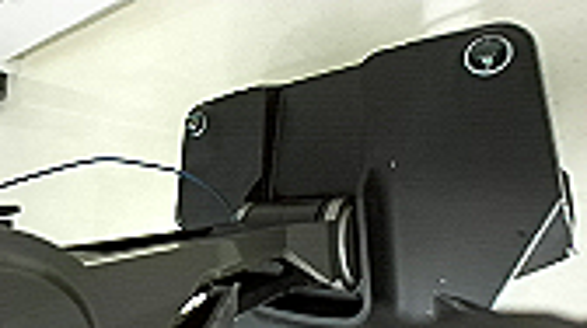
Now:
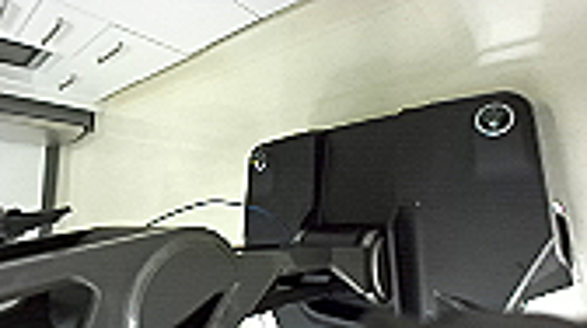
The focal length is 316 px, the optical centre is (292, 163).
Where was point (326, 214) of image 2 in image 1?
[278, 184]
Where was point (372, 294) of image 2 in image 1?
[339, 282]
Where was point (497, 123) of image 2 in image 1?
[492, 60]
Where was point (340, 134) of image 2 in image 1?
[299, 88]
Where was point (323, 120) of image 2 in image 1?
[276, 84]
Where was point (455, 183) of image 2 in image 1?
[440, 136]
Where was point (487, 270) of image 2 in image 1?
[480, 242]
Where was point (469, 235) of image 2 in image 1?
[458, 200]
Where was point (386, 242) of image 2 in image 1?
[354, 212]
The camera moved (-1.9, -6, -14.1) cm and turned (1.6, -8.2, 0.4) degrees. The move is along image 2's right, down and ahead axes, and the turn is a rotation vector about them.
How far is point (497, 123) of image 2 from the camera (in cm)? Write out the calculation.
Match in image 1: (492, 60)
Lens distortion: small
With the camera's turn undone = (492, 60) rotated by (-1.6, 8.2, -0.4) degrees = (559, 57)
Parallax in y = 57 - 123 = -66 px
Pixels from centre = 57 - 163 = -106 px
Depth = (focal length * move down - pixels from centre * move ahead) / parallax = (316 * (-6) - (-106) * (-14.1)) / (-66) = (-1896 - 1494.6) / (-66) = -3390.6 / (-66) = 51.4 cm
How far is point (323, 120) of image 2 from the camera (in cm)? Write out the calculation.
Match in image 1: (276, 84)
Lens distortion: small
With the camera's turn undone = (276, 84) rotated by (-1.6, 8.2, -0.4) degrees = (321, 93)
Parallax in y = 93 - 120 = -27 px
Pixels from centre = 93 - 163 = -70 px
Depth = (focal length * move down - pixels from centre * move ahead) / parallax = (316 * (-6) - (-70) * (-14.1)) / (-27) = (-1896 - 987) / (-27) = -2883 / (-27) = 106.8 cm
